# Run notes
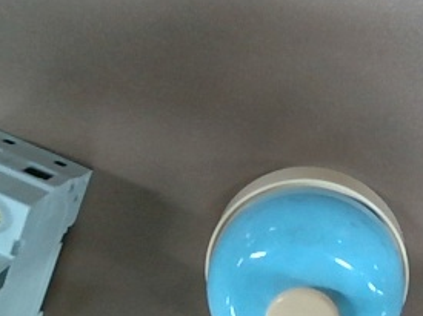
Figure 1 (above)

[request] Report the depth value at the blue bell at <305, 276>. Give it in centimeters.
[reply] ~15.6 cm.
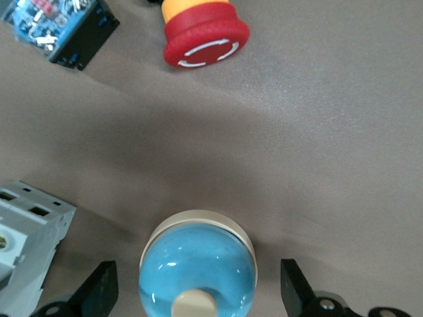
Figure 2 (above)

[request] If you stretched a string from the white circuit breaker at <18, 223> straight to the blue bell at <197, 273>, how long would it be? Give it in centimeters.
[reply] ~8.0 cm.
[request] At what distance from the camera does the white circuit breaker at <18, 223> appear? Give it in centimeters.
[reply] ~11.8 cm.
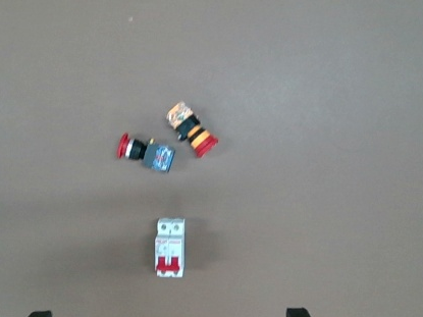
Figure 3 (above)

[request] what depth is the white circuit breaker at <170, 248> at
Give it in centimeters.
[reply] ~51.6 cm.
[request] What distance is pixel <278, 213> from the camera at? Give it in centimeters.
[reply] ~58.0 cm.
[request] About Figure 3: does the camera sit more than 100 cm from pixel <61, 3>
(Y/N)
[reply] N.
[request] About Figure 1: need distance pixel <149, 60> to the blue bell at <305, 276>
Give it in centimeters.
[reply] ~8.1 cm.
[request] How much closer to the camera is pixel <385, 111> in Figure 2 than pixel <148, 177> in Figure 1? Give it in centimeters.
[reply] 5.6 cm.
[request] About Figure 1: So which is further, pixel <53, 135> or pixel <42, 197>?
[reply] Pixel <53, 135>.
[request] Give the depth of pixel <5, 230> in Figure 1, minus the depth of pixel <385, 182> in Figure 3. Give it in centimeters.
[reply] -41.5 cm.
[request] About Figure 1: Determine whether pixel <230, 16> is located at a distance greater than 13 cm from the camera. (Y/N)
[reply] Y.
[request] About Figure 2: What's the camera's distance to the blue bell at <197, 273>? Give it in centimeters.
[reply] ~12.1 cm.
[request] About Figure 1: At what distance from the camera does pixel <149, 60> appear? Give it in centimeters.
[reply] ~18.7 cm.
